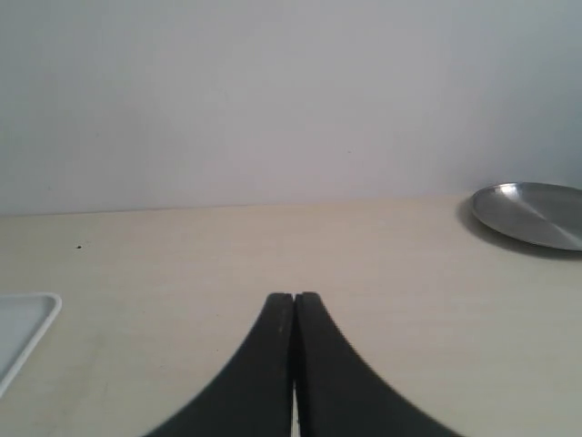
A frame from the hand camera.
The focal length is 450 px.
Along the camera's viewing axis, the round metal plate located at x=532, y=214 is 22 inches out.
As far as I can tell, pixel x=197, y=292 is 18 inches from the camera.
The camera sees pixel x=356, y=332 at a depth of 15 inches.
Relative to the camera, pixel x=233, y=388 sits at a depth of 3 inches.
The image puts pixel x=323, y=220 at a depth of 23 inches.
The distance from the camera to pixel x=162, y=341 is 15 inches.
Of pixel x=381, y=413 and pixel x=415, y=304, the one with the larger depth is pixel x=415, y=304.
